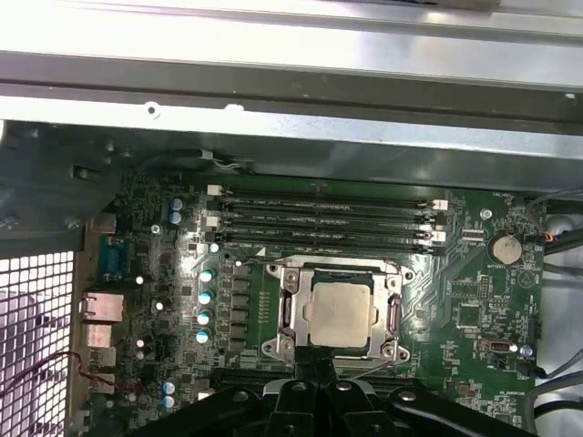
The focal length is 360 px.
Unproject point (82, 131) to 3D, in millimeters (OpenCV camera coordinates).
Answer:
(-89, -39, 155)

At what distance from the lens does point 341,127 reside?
0.330 ft

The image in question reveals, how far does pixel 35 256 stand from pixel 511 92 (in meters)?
0.21

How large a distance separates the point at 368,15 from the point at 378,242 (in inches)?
6.93

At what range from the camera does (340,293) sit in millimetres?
241

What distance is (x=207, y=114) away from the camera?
0.10 metres

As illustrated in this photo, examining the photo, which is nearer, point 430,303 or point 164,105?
point 164,105

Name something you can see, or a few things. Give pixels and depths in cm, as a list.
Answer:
- silvery cpu cover (291, 314): 24.3 cm

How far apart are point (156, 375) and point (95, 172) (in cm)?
14.9

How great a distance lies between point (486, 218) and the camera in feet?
0.82

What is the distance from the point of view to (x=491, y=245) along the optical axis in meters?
0.25

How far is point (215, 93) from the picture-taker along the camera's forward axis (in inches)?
3.90

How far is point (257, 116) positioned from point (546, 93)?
0.08 metres

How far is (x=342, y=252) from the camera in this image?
0.25 metres

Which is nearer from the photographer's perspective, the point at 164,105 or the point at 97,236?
the point at 164,105

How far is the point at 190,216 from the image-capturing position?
24.8 cm

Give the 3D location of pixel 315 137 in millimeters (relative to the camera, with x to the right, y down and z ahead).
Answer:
(7, -24, 101)

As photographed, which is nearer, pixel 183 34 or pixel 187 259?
pixel 187 259
